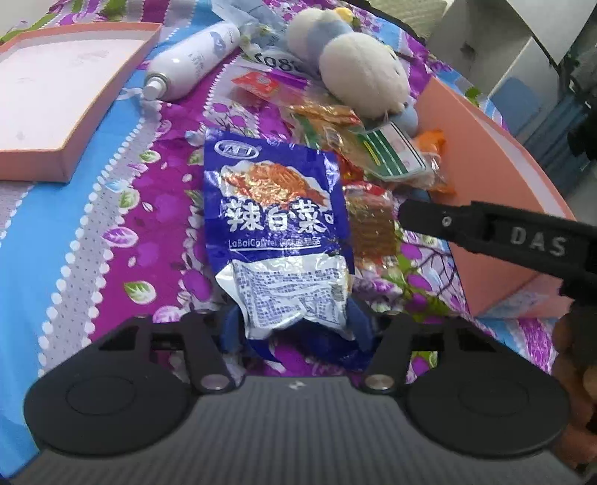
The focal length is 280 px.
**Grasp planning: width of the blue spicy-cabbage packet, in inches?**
3.5in

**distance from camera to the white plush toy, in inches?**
11.9in

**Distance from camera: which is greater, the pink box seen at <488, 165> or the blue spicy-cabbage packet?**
the pink box

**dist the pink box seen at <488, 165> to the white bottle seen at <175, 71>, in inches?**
13.4in

